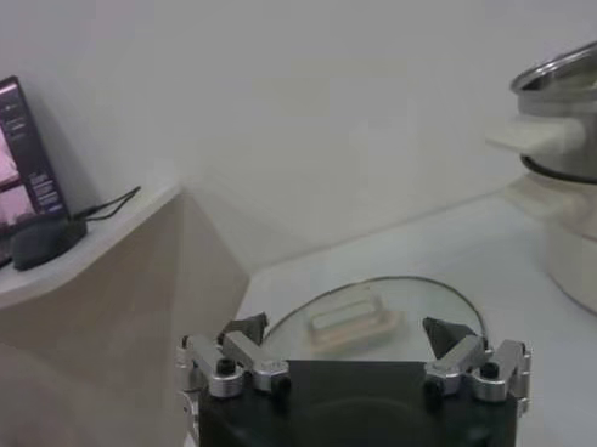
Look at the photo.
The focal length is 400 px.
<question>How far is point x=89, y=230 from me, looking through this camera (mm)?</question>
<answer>585mm</answer>
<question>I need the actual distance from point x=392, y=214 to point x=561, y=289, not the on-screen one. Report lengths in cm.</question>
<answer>33.6cm</answer>
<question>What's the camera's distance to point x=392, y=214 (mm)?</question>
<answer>709mm</answer>
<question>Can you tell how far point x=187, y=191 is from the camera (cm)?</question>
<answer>73.6cm</answer>
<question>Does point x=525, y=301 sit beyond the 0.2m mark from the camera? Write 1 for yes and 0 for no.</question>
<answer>1</answer>
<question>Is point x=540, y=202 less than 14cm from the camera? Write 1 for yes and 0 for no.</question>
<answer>0</answer>
